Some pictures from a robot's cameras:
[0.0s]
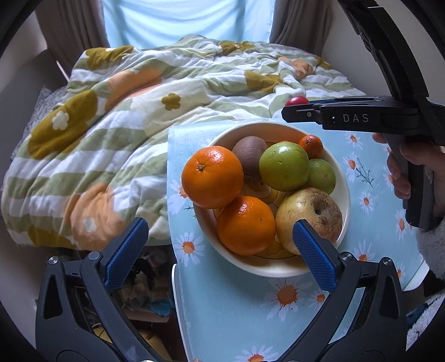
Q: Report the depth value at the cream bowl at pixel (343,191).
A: 18.4 cm
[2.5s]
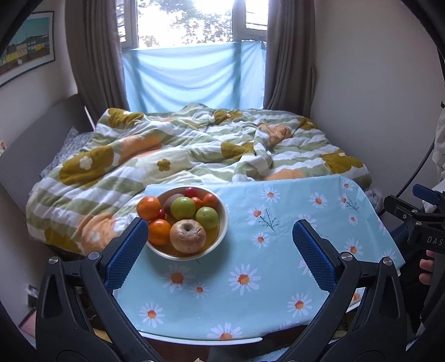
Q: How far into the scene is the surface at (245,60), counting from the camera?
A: 133.0 cm
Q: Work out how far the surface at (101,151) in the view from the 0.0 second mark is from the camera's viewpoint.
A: 43.5 cm
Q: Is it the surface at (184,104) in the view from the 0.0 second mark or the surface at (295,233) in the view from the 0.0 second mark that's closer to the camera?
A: The surface at (295,233) in the view from the 0.0 second mark
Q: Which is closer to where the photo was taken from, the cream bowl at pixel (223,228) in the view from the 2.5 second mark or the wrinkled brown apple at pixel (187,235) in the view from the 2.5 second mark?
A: The wrinkled brown apple
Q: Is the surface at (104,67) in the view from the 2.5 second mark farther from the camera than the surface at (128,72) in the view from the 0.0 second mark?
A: Yes
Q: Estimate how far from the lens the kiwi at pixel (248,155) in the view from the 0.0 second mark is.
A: 19.5 cm
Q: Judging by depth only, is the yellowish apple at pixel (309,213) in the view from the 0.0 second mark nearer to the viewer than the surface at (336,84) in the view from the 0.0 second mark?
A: Yes
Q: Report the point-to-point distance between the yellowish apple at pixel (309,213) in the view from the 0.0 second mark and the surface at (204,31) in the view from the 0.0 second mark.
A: 143.1 cm
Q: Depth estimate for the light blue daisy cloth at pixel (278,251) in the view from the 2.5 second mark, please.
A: 33.5 cm
